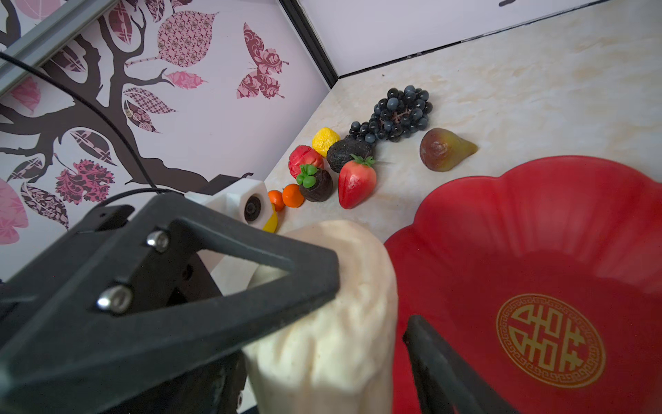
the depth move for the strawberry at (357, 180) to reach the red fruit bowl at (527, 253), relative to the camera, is closer
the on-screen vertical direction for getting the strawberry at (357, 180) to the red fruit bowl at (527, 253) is down
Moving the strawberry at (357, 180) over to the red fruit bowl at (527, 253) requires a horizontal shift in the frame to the right.
